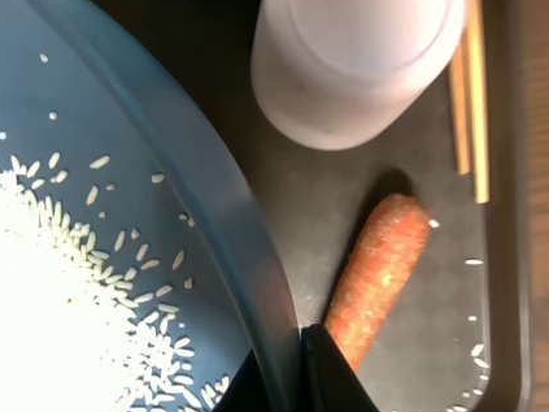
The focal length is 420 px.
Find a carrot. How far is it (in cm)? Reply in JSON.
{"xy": [392, 242], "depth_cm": 17.7}
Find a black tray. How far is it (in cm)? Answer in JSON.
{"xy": [190, 18], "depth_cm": 19.4}
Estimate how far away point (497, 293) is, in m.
0.206
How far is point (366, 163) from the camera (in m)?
0.202
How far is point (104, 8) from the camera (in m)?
0.192
